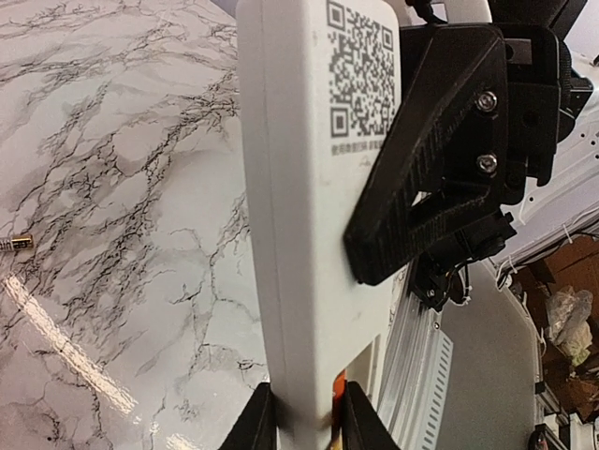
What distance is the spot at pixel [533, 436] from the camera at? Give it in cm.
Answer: I'd say 42.5 centimeters.
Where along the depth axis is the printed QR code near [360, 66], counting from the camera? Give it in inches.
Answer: 2.1 inches from the camera.
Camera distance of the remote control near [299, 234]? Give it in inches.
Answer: Approximately 2.2 inches.
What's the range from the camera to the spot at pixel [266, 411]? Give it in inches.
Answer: Approximately 2.9 inches.
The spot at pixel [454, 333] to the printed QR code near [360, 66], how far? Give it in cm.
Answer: Looks like 46.7 centimeters.
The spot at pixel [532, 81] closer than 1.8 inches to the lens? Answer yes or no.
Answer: no
